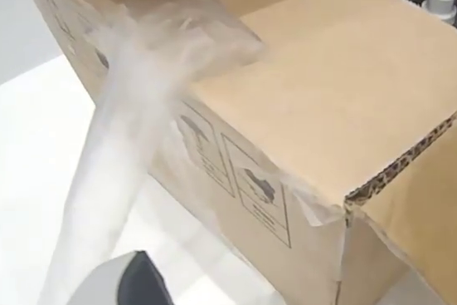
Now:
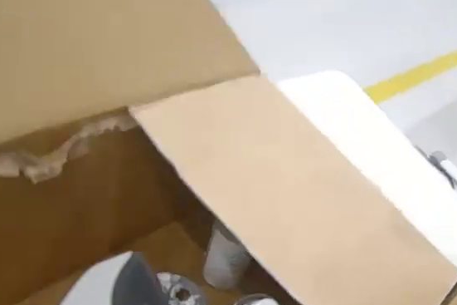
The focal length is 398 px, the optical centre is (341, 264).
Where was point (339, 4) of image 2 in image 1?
out of view
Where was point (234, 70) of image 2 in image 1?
out of view
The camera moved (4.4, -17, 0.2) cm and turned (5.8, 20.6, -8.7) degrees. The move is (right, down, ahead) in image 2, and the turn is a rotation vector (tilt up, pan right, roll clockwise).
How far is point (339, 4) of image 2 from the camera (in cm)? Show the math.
Match in image 1: out of view, so can't triangulate
Estimated depth ≈ 208.5 cm
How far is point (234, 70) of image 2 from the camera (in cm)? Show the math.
Match in image 1: out of view, so can't triangulate
Estimated depth ≈ 30.4 cm
